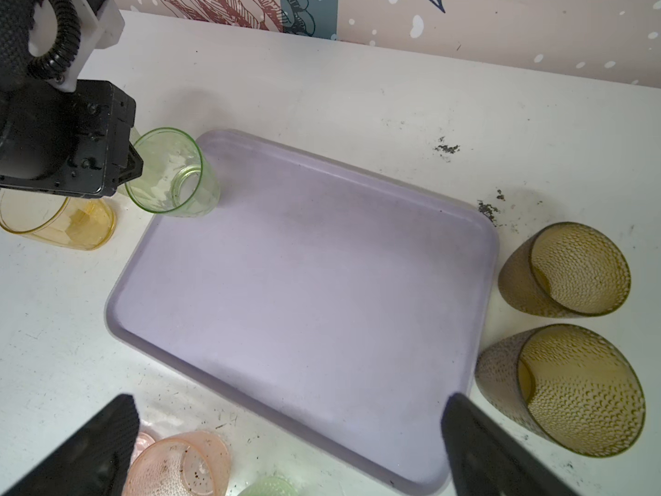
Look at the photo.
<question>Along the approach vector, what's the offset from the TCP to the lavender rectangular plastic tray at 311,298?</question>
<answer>about 21.2 cm</answer>
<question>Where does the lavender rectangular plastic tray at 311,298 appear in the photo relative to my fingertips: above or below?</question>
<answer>above</answer>
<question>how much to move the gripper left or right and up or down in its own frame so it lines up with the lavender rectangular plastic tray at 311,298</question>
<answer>2.6 cm to the right; 12.8 cm down</answer>
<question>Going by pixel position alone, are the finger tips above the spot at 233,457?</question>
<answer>yes</answer>
